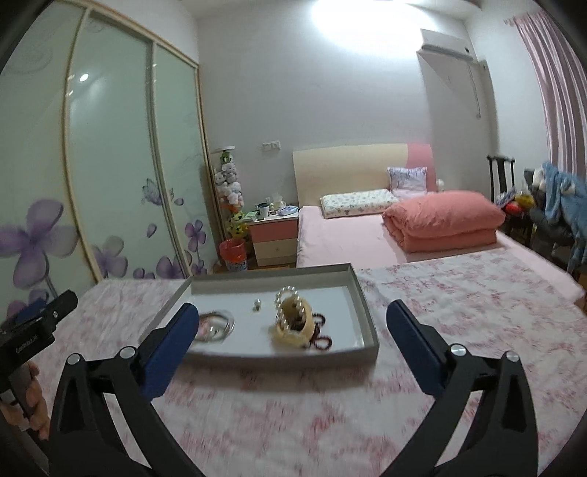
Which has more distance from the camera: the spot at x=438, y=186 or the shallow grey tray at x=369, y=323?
the spot at x=438, y=186
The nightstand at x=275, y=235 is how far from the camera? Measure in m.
2.03 meters
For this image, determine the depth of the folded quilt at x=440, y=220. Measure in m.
0.98 meters
